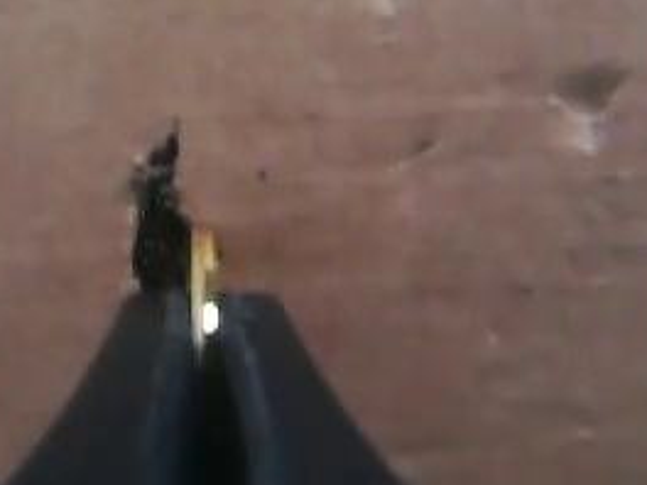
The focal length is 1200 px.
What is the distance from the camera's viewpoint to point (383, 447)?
0.452ft

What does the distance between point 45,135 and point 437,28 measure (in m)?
0.05

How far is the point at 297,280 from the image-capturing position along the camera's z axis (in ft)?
0.45

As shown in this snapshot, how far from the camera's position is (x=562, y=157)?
13.7cm

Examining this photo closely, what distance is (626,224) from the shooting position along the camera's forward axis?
137mm

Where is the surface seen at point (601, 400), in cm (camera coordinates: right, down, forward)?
(2.9, 1.6, 13.7)

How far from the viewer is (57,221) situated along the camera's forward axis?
13.9 cm

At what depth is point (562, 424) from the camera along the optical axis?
137 millimetres

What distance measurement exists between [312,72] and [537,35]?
0.03 meters

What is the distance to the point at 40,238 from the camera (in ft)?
0.46

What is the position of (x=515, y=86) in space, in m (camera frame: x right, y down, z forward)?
(0.021, -0.017, 0.137)

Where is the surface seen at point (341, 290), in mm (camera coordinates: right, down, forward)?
(2, 5, 138)

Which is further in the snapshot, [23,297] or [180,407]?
[23,297]

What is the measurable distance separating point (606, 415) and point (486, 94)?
1.43 inches

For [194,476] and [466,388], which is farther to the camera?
[466,388]

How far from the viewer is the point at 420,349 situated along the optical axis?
13.7 centimetres

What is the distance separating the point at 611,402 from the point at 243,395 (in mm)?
54

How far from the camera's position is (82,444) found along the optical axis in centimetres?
8.8

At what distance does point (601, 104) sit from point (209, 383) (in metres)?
0.06
